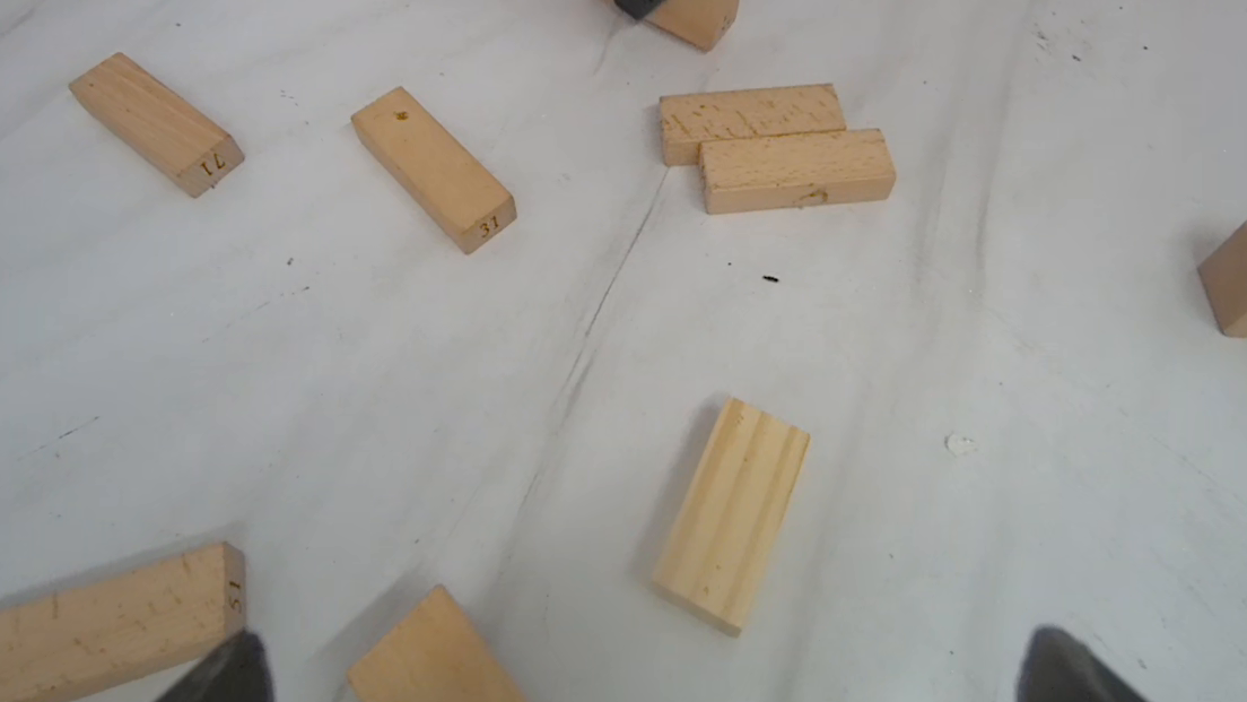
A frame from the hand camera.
1. With focus locked on the gripped block at <703, 14>, does the ridged block at <731, 511> sit behind the focus or in front of the focus?
In front of the focus
2. Suppose the picture is drawn on a screen starting at its bottom row. Which shows up first, the gripped block at <703, 14> or the ridged block at <731, 511>?
The ridged block
